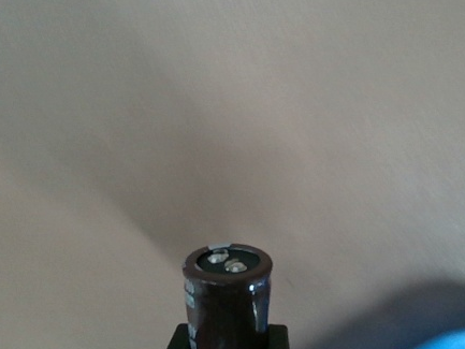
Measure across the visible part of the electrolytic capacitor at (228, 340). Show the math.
Real size ~ 2.5 cm
Opposite edges: (189, 340), (266, 340)
Size in the image = 266 - 189 = 77 px
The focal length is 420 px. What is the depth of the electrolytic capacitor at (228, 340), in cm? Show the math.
Distance = focal length * real size / size in the image = 420 * 2.5 / 77 = 13.6 cm
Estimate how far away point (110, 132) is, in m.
0.205
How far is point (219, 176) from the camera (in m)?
0.207
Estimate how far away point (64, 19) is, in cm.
19.2
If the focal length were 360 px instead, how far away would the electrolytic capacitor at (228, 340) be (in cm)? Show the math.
Distance = focal length * real size / size in the image = 360 * 2.5 / 77 = 11.7 cm
